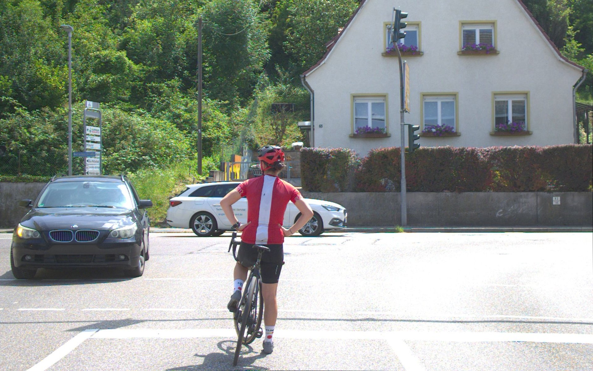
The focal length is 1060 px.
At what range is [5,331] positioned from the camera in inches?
404

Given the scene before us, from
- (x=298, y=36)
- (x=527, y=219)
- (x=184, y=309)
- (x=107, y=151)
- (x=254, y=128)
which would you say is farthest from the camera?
(x=298, y=36)

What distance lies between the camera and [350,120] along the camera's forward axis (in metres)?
39.1

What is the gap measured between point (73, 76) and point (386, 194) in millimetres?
14064

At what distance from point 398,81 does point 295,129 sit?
19.1 meters

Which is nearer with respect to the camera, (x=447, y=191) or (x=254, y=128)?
(x=447, y=191)

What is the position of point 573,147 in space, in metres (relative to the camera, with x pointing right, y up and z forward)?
(8.65, 1.07, 32.80)

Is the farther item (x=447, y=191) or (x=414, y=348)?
(x=447, y=191)

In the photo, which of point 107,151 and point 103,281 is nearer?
point 103,281

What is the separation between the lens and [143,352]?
8.86 m

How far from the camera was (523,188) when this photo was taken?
3316cm

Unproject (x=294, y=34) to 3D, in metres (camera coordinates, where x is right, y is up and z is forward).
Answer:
(-0.03, 9.55, 69.06)

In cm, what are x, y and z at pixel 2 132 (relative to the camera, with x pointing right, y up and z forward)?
(-1037, 173, 3764)

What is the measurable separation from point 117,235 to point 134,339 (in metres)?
5.56

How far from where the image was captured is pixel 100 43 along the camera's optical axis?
1972 inches

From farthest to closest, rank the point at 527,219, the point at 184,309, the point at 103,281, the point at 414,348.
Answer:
1. the point at 527,219
2. the point at 103,281
3. the point at 184,309
4. the point at 414,348

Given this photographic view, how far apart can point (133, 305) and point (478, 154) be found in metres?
22.7

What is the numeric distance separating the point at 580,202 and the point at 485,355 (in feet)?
82.4

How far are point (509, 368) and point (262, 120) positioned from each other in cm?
4964

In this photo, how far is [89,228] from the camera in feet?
48.4

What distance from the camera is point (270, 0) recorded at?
6709cm

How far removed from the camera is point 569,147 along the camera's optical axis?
3284cm

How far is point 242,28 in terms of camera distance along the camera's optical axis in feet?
190
